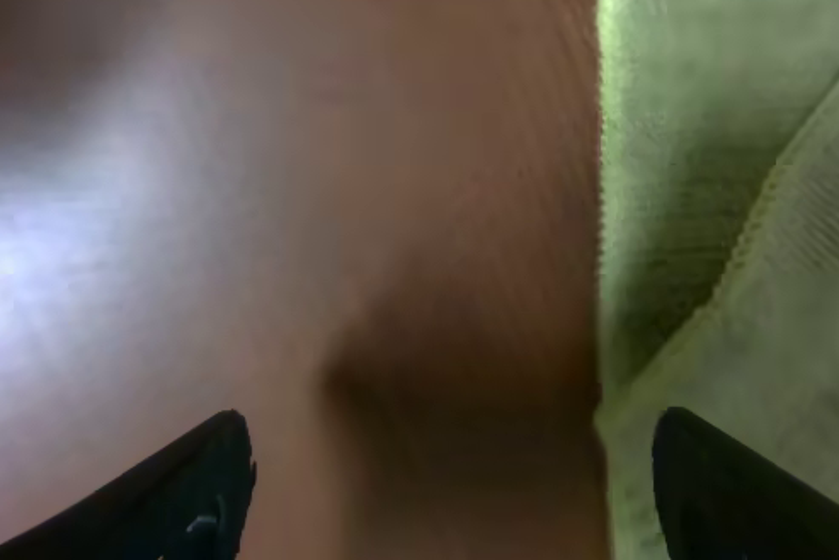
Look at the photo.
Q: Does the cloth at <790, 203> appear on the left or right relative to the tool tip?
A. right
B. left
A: A. right
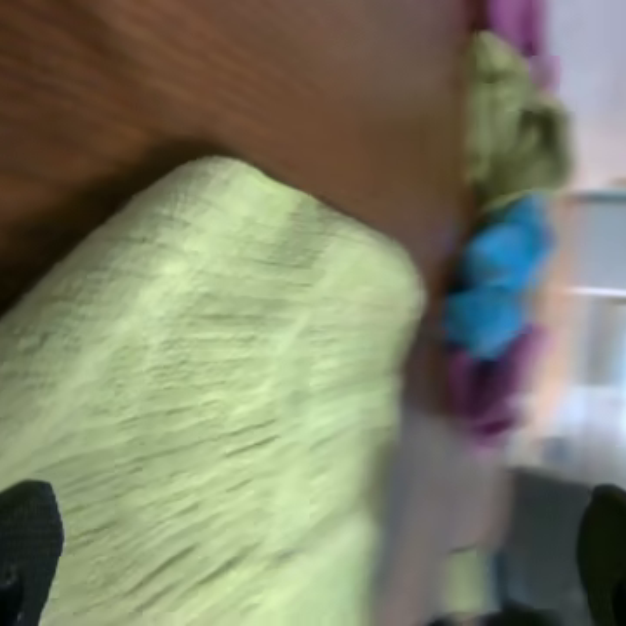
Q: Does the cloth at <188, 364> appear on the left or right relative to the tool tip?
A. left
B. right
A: A. left
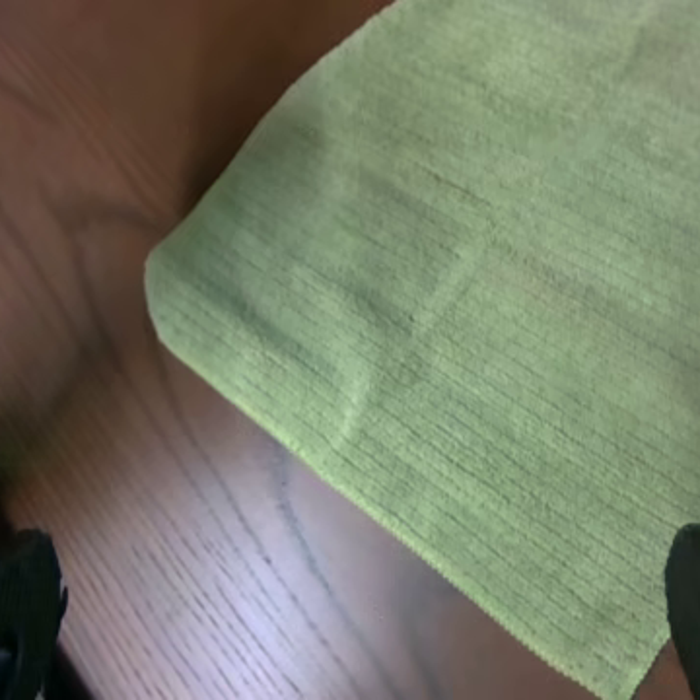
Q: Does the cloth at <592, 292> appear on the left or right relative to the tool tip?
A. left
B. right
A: B. right
